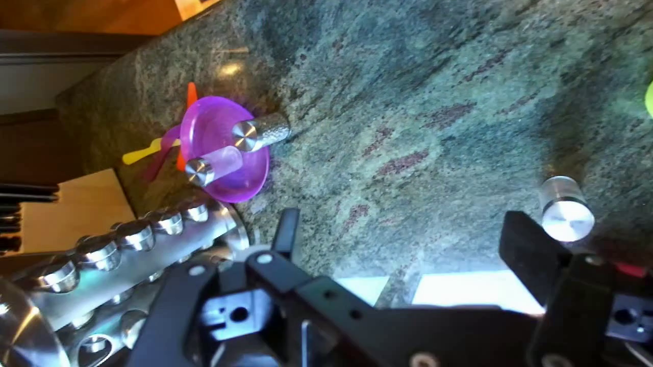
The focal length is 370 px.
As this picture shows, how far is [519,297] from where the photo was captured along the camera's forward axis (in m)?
0.519

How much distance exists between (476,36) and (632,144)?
0.678 ft

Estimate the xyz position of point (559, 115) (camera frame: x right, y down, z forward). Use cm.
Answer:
(26.4, -8.0, 42.9)

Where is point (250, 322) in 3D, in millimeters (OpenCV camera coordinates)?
(-24, 43, 116)

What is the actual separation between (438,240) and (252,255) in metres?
0.468

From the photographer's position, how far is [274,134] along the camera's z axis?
0.557 meters

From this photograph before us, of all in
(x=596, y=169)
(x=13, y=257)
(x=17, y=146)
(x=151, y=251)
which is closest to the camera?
(x=596, y=169)

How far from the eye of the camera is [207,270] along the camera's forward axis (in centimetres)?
10.8

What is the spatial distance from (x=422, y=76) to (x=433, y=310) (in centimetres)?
43.0

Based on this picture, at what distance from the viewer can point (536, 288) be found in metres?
0.132

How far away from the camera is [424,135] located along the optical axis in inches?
19.77

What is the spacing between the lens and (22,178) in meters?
0.755

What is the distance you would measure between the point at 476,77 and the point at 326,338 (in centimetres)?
44.1

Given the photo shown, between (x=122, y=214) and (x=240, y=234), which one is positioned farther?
(x=122, y=214)

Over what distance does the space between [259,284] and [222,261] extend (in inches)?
24.25

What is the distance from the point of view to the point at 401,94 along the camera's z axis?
498 millimetres

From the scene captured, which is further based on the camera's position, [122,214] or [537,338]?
[122,214]

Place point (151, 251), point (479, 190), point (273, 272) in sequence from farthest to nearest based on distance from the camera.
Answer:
1. point (151, 251)
2. point (479, 190)
3. point (273, 272)

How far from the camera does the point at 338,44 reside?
0.513 m

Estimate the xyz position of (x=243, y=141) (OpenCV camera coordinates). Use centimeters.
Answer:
(-12.0, -6.0, 52.3)

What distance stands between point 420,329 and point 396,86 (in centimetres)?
44.8

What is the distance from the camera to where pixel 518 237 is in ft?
0.474

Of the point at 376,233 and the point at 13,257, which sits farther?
the point at 13,257
